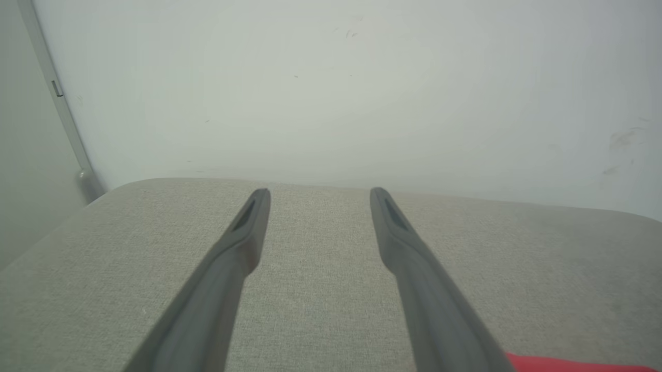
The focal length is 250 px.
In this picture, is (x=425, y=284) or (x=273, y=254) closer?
(x=425, y=284)

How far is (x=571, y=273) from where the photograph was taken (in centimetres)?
30.7

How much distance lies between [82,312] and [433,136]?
25.82 inches

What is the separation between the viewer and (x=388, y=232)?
81 millimetres

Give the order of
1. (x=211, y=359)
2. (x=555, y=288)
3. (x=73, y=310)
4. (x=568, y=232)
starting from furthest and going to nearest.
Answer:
(x=568, y=232), (x=555, y=288), (x=73, y=310), (x=211, y=359)

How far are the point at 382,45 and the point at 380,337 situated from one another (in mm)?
510

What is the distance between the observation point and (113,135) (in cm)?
63.7

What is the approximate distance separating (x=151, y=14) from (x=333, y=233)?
0.562m

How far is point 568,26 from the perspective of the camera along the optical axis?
1.622ft

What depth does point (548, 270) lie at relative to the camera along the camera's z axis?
30.9 centimetres

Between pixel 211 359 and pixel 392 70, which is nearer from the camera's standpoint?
pixel 211 359

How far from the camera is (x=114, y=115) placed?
609mm

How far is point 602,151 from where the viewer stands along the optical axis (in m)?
0.624

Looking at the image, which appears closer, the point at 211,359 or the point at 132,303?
the point at 211,359

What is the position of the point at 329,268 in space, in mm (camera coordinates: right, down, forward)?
(0, 105, 289)

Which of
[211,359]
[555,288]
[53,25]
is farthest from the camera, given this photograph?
[53,25]

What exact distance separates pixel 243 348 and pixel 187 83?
55.9cm

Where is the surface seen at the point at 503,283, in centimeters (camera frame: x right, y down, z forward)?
(20.0, 12.3, 28.6)

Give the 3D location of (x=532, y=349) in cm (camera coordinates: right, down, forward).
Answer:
(18.7, 15.9, 22.2)

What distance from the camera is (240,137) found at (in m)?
0.629

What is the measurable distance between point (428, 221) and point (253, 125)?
1.467 feet

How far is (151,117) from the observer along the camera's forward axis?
0.610 m

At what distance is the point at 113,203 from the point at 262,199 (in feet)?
1.397
